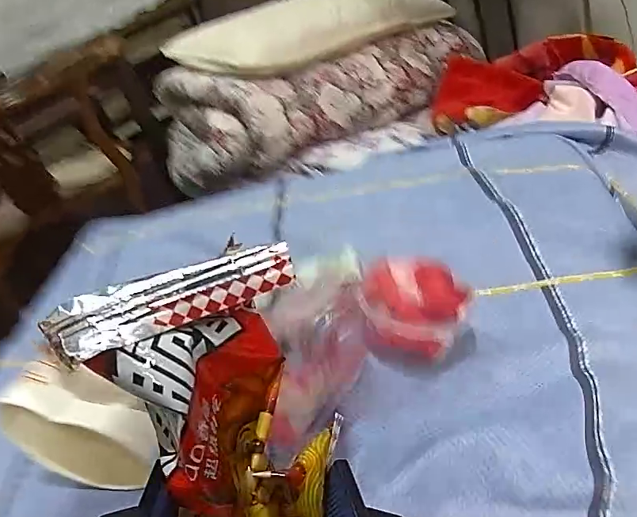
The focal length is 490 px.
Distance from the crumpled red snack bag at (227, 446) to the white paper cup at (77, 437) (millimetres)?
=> 138
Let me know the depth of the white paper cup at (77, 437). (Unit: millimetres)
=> 196
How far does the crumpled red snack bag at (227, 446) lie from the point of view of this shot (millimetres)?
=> 100
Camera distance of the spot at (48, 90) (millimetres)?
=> 817
